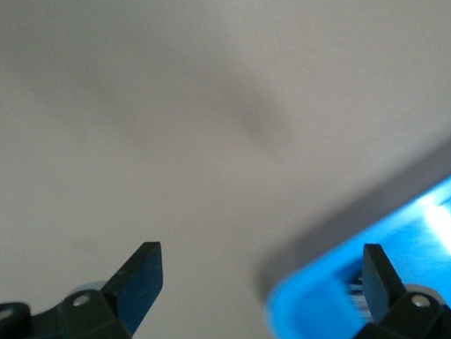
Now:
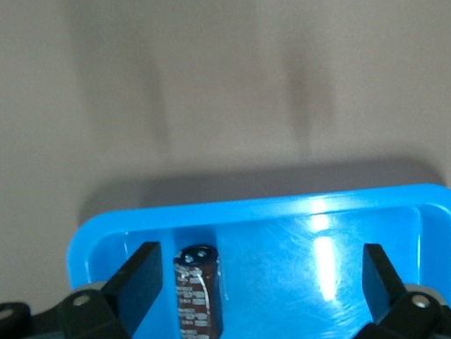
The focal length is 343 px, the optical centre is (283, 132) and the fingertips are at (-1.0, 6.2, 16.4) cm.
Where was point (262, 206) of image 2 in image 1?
[391, 220]
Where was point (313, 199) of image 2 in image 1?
[426, 196]
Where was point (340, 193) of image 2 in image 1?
[445, 181]
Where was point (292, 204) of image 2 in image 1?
[411, 209]
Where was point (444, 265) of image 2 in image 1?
out of view
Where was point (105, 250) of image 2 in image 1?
[294, 314]
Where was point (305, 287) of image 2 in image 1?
out of view
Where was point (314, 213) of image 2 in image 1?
[432, 208]
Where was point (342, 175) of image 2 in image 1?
[438, 162]
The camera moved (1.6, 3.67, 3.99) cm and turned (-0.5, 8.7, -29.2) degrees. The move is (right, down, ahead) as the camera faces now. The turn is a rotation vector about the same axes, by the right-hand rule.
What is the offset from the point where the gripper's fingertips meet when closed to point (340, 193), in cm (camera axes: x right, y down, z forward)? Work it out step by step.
In image 1: (445, 181)
Lens distortion: small
With the camera's turn undone = (445, 181) rotated by (0.5, -8.7, 29.2) degrees = (346, 232)
Shift in y = 232 - 193 = 39 px
Pixels from centre = 232 - 132 = 100 px
Depth = (focal length * move down - pixels from centre * move ahead) / shift = (343 * 3.67 - 100 * 3.99) / 39 = (1258.81 - 399) / 39 = 859.81 / 39 = 22.0 cm
Right of the camera = (x - centre x) * depth / focal length = (340 - 283) * 22.0 / 343 = 3.7 cm
Down from the camera = (y - centre y) * depth / focal length = (193 - 132) * 22.0 / 343 = 3.9 cm
From the fingertips = (right, down, depth) - fingertips = (3.7, 3.9, 22.0) - (-1.0, 6.2, 16.4) = (4.7, -2.3, 5.6) cm
Between the fingers? no
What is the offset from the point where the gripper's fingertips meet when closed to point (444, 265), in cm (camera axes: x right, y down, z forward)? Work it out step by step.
In image 1: out of view, so can't triangulate
Depth ~ 23.5 cm
Right of the camera = (x - centre x) * depth / focal length = (444 - 283) * 23.5 / 343 = 11.0 cm
Down from the camera = (y - centre y) * depth / focal length = (265 - 132) * 23.5 / 343 = 9.1 cm
From the fingertips = (right, down, depth) - fingertips = (11.0, 9.1, 23.5) - (-1.0, 6.2, 16.4) = (12.0, 2.9, 7.1) cm
Between the fingers? no
